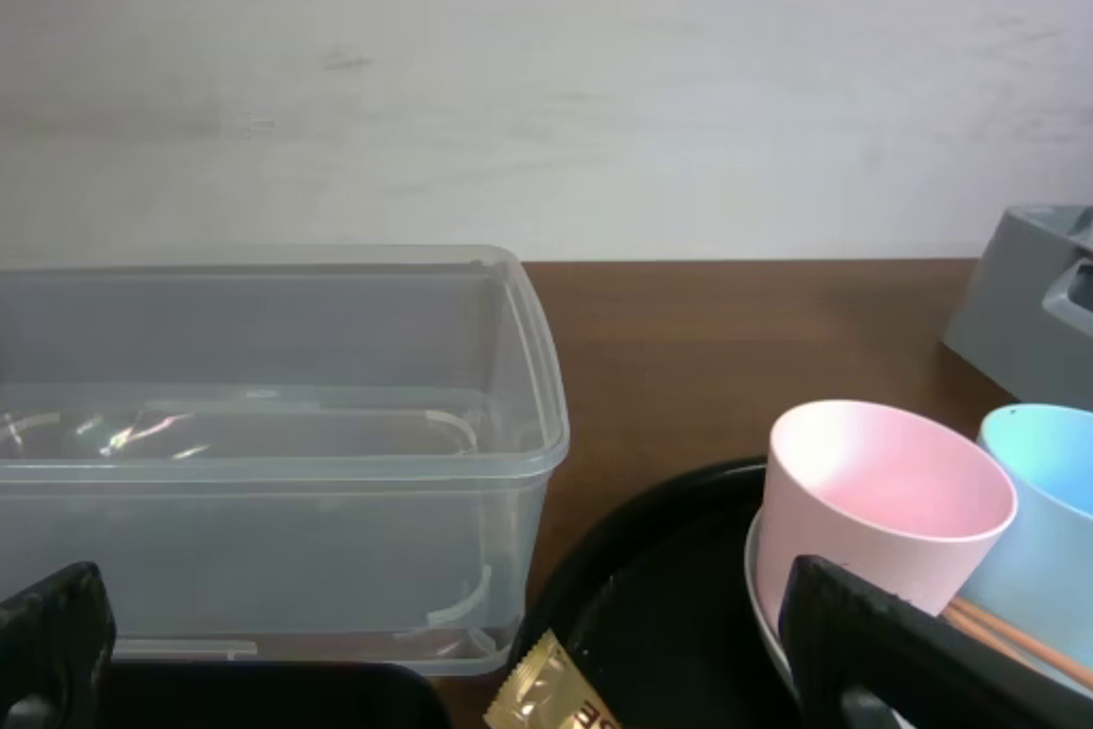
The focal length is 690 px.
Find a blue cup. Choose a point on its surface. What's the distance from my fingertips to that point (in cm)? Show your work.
Where the fingertips would meet: pixel (445, 596), depth ≈ 9.5 cm
Blue cup: pixel (1049, 583), depth ≈ 24.5 cm
Ahead = object depth - fingertip depth = 24.5 - 9.5 = 15.0 cm
Right of the fingertips ≈ 21.5 cm
Down from the fingertips ≈ 4.9 cm
Straight-line distance = sqrt(ahead^2 + right^2 + down^2) = sqrt(15.0^2 + 21.5^2 + 4.9^2) = 26.7 cm
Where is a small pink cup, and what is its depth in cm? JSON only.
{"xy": [887, 496], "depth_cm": 27.5}
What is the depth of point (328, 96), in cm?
55.4
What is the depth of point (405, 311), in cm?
40.1
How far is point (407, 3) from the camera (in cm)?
52.3
